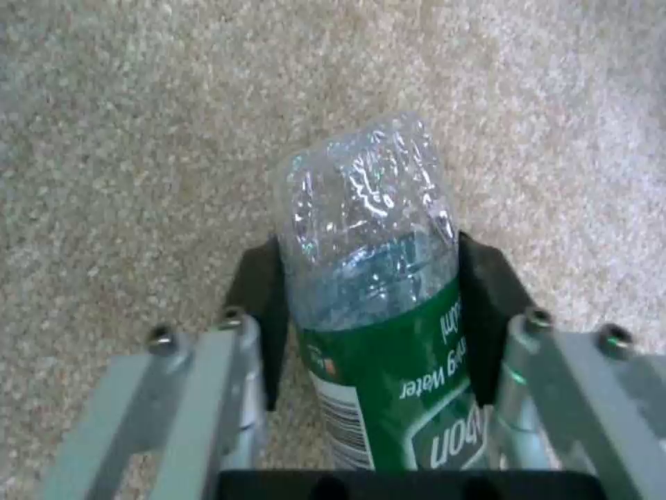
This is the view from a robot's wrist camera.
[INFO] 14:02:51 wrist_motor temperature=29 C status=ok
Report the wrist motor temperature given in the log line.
29 C
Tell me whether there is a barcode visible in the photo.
Yes, a barcode is visible.
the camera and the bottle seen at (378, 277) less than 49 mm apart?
no
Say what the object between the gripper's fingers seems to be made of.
It seems to be made of clear plastic.
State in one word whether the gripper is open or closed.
Open
